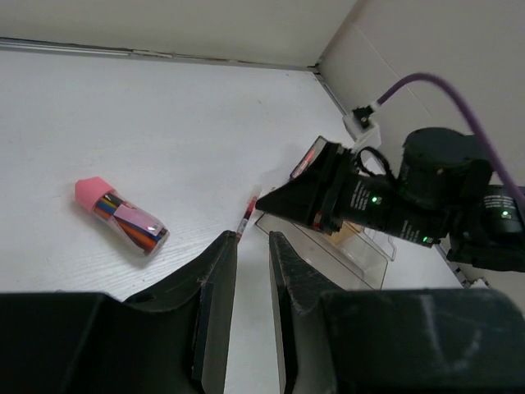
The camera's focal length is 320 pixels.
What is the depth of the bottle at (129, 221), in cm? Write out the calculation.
Physical size ≈ 13.4 cm
Edge pixels: (76, 182), (161, 245)
Apparent size = √((161 − 76)² + (245 − 182)²) = 106 px
Depth = focal length × physical size / apparent size = 320 × 13.4 / 106 = 40.5 cm
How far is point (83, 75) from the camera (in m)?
0.52
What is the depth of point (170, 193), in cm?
48.9
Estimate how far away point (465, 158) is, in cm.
26.1
